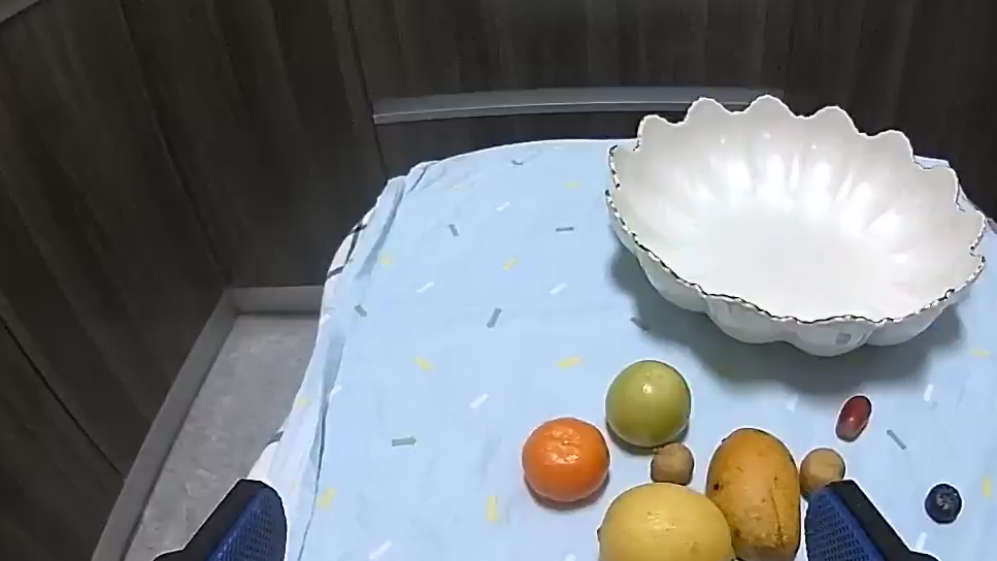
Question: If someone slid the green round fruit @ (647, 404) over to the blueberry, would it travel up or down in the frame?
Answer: Down.

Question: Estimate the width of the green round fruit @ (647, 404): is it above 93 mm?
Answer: No.

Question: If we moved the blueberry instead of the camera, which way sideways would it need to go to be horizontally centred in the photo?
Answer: Left.

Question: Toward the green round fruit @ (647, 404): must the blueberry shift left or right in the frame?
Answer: Left.

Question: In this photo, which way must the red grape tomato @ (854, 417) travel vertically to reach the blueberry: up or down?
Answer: Down.

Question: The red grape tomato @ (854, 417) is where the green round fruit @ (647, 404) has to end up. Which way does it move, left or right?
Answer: Right.

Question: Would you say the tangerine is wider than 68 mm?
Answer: No.

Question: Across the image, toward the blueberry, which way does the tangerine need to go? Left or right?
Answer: Right.

